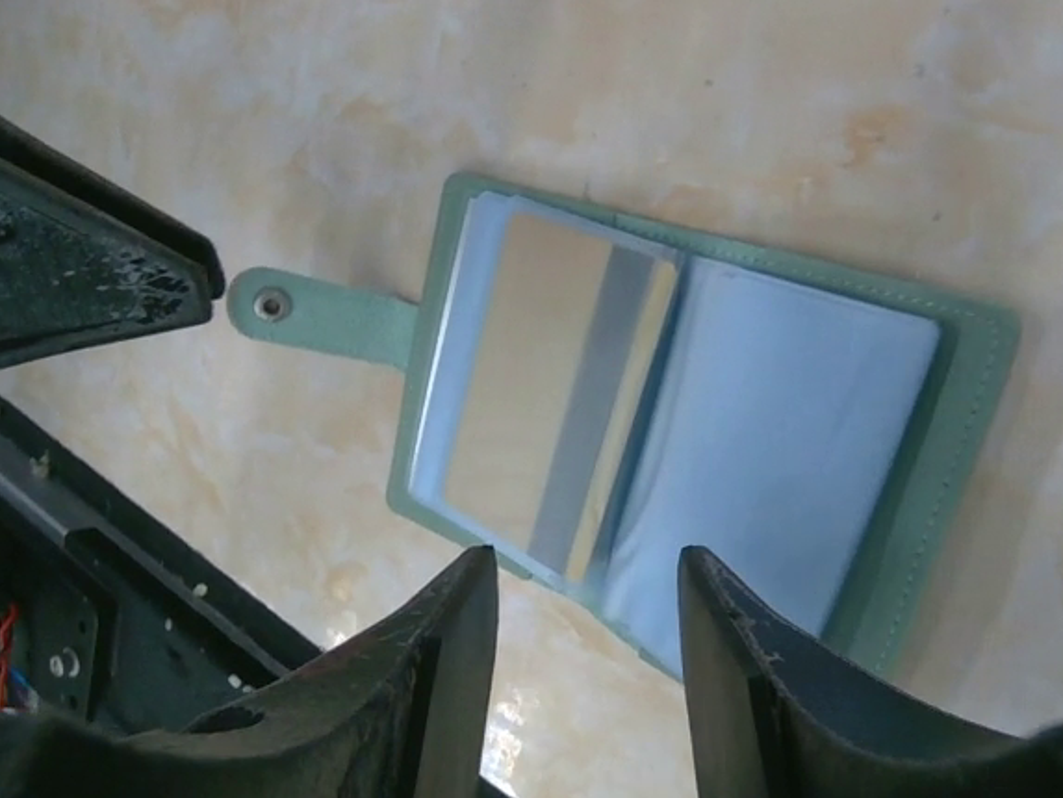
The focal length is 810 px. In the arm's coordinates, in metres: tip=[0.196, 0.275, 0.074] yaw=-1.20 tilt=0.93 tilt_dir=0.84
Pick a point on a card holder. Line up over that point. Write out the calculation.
Card holder: pixel (694, 427)
Going straight down, the gripper lands at: (704, 522)
Error right in the picture ~ -0.003 m
Error up in the picture ~ 0.023 m
Picture right, in the arm's axes = (cos(yaw), sin(yaw)) = (cos(-1.20), sin(-1.20)) = (0.362, -0.932)
Picture up, in the arm's axes = (-sin(yaw), cos(yaw)) = (0.932, 0.362)
Move = error right * picture right + error up * picture up = -0.003 * (0.362, -0.932) + 0.023 * (0.932, 0.362) = (0.020, 0.011) m
New position = tip + move = (0.196, 0.275) + (0.020, 0.011) = (0.216, 0.286) m
Length of the move = sqrt(0.020**2 + 0.011**2) = 0.023 m
Lined up already (within 0.02 m)? 0.023 >= 0.02, so no
